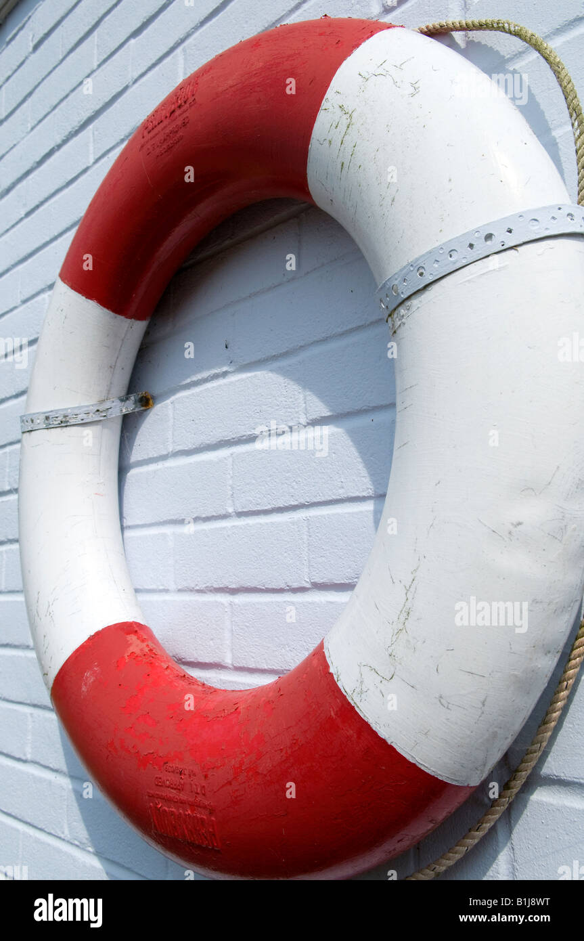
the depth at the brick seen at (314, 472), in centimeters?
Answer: Roughly 104.8 centimeters.
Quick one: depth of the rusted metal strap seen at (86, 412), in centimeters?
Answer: The rusted metal strap seen at (86, 412) sits about 119.3 centimeters away.
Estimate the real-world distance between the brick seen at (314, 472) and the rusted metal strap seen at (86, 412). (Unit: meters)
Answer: Approximately 0.295 meters.
